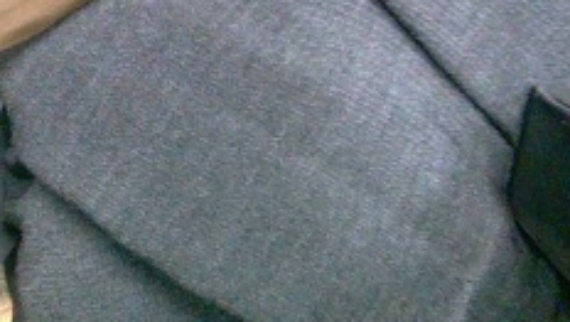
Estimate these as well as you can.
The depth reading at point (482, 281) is 9.8 cm.
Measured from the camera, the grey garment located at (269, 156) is 9.1 cm away.
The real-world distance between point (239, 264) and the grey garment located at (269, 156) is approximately 1.9 cm.
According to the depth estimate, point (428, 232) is 9.6 cm from the camera.
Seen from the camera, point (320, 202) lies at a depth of 9.2 cm.
